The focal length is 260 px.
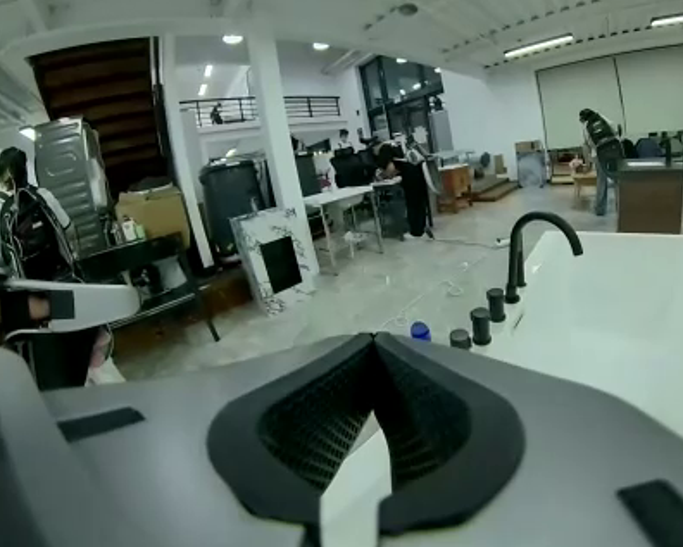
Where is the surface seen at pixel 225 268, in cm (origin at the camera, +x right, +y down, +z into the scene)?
(-115.4, -2.3, 256.2)

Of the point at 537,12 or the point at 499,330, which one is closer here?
the point at 499,330

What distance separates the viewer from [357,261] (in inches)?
113.72

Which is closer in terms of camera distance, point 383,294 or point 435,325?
point 435,325

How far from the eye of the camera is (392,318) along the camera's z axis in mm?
1780

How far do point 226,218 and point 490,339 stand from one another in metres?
2.511

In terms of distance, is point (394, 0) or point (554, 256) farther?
point (394, 0)

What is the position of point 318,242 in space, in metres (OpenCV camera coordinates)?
(-0.274, -0.354, 3.036)

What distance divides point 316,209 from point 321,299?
1.138 m

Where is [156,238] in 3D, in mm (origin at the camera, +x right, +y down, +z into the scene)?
(-1215, -173, 1559)

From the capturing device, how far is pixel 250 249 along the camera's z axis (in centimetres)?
193.9

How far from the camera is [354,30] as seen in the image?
2.444 m

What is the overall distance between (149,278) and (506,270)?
10.726 feet

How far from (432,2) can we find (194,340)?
3.950 m

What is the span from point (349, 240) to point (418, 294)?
44.18 inches

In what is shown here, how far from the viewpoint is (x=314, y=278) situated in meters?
2.687

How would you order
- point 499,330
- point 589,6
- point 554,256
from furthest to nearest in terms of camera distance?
1. point 589,6
2. point 554,256
3. point 499,330

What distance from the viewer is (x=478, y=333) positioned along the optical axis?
57.3 cm

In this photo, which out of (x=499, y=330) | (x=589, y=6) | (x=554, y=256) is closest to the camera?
(x=499, y=330)

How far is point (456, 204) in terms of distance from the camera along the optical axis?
3.979 meters

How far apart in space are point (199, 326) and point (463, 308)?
2093 mm

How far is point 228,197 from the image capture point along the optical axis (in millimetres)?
2437

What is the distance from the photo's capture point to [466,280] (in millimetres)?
1958
